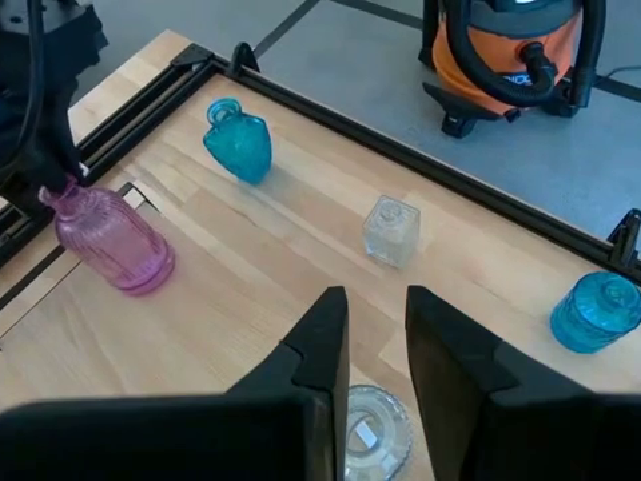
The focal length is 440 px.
Query: If the pink vase at <104, 233> is the target, which direction of camera turn would correct the aim, right or left?
Result: left
Query: Which arrow key, right or left, moves a cursor on this image from the blue vase at <238, 144> toward the pink vase at <104, 233>?
Result: left
